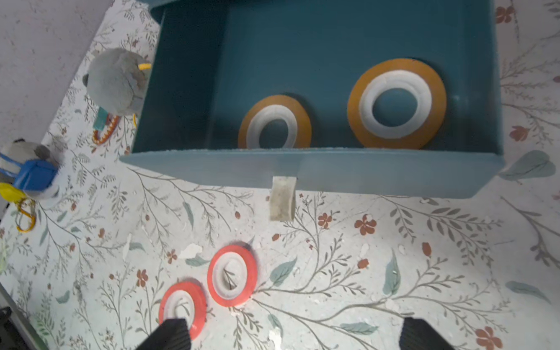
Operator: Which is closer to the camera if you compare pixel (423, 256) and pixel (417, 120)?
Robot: pixel (417, 120)
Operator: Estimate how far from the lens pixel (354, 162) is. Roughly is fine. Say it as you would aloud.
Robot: one hundred fourteen millimetres
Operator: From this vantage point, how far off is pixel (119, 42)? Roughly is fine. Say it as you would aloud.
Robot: four hundred ninety-one millimetres
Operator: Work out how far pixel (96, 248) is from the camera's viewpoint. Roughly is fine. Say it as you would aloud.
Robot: three hundred seventy-seven millimetres
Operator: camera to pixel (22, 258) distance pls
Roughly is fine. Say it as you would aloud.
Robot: four hundred forty-five millimetres
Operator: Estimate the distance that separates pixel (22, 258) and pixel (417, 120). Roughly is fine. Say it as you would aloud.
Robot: five hundred sixty-eight millimetres
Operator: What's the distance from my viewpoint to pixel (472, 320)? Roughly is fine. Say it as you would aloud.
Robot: one hundred eighty-seven millimetres
